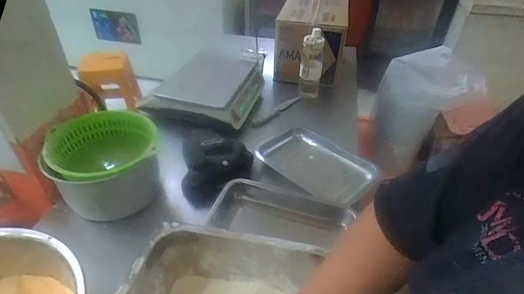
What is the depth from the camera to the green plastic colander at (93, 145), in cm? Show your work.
Edges: (45, 163), (156, 126)
True span parallel to the image plane ~ 27.0 cm
Apparent span = sqrt((156 - 45)**2 + (163 - 126)**2) = 117 px
Focal length ~ 330 px
Distance from the camera = focal length * true span / apparent span = 330 * 27.0 / 117 = 76.2 cm
